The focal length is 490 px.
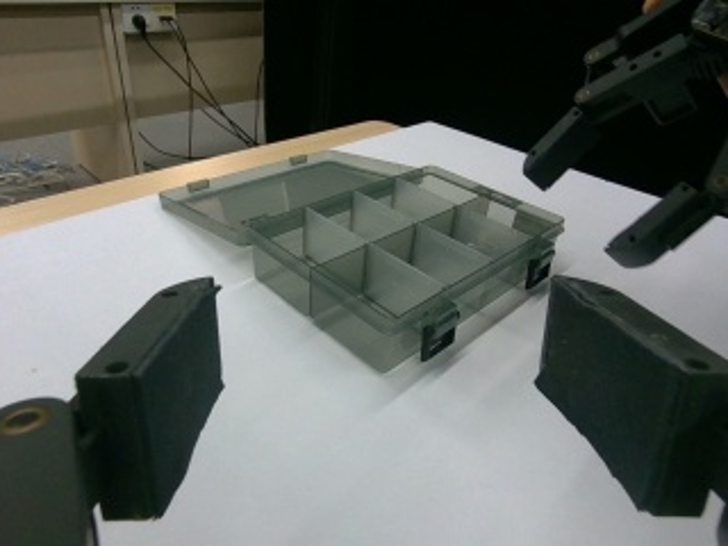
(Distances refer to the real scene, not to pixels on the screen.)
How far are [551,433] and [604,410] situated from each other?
189 mm

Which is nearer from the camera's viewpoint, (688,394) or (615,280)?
(688,394)

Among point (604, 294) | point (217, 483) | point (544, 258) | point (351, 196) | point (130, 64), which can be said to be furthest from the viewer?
point (130, 64)

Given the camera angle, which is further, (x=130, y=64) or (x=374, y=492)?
(x=130, y=64)

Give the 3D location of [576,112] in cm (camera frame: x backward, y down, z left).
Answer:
(-25.6, -8.2, -10.9)

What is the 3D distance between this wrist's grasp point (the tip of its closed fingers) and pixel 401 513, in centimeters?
13.8

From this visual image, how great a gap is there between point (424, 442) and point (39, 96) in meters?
1.612

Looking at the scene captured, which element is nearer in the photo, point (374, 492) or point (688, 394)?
point (688, 394)

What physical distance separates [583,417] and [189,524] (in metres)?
0.170

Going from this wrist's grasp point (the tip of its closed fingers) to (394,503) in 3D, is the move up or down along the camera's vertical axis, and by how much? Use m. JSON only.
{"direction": "down", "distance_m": 0.094}

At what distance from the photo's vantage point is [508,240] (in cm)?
35.5

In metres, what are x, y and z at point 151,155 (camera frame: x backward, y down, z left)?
(-2.102, -0.513, 0.930)

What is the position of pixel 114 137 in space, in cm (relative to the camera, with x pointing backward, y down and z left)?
(-164.0, -46.4, 85.4)

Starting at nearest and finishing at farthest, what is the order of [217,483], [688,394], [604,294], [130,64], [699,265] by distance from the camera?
[688,394] < [604,294] < [217,483] < [699,265] < [130,64]

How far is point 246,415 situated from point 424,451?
89 millimetres

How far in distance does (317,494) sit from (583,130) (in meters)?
0.221

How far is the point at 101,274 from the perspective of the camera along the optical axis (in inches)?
13.03

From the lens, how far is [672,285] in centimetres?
39.1

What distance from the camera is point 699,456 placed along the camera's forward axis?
0.236 ft

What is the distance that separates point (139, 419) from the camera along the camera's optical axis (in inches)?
2.58

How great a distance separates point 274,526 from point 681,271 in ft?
1.237

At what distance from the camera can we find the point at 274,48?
1.446m

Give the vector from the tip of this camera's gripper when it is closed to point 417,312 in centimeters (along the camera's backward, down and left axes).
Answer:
(-15.1, 1.5, -2.3)

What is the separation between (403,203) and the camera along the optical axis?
410mm

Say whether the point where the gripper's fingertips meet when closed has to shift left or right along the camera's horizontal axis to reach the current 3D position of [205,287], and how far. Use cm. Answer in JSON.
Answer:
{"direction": "left", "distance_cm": 3.6}

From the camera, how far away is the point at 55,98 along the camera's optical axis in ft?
4.638

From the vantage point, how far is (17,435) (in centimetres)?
5.8
